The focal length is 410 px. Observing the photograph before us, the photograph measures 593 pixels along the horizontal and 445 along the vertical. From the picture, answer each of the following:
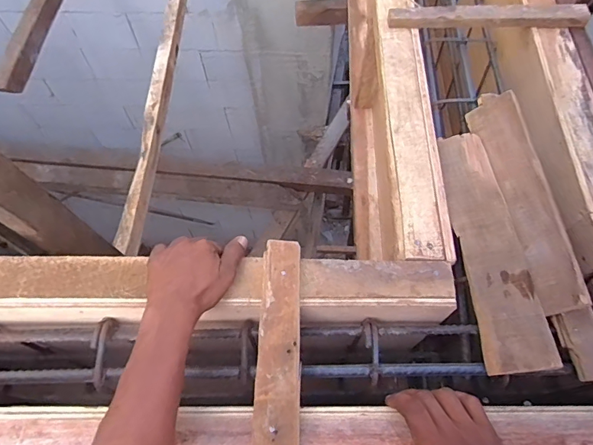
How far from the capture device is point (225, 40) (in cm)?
194.3

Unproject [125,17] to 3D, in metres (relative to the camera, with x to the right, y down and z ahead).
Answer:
(-0.769, -0.925, 1.883)

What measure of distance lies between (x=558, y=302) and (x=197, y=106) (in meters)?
2.174

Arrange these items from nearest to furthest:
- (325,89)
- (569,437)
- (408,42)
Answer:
(569,437)
(408,42)
(325,89)

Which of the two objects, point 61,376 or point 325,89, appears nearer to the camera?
point 61,376

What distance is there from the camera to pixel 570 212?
1.797 ft

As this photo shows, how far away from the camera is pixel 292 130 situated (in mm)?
2495

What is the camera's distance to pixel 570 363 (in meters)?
0.477

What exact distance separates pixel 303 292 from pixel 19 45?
4.213 feet

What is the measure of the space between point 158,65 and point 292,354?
0.991 metres

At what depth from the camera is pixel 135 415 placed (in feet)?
1.131

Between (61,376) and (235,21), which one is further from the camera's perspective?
(235,21)

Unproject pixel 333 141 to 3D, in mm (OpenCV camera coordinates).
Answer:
(211, -457, 2300)

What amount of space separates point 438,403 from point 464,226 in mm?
235

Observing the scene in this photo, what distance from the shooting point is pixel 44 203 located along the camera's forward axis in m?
0.573

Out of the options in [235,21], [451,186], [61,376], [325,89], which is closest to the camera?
[61,376]

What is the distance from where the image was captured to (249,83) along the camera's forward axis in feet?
7.075

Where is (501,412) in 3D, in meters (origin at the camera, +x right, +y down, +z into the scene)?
(0.214, 0.198, 0.422)

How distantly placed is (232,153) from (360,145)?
1684 mm

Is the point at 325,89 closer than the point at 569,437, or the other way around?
the point at 569,437

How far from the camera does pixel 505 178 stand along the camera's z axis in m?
0.569

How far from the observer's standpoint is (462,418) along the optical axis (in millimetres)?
404

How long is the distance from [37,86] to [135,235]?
5.983ft
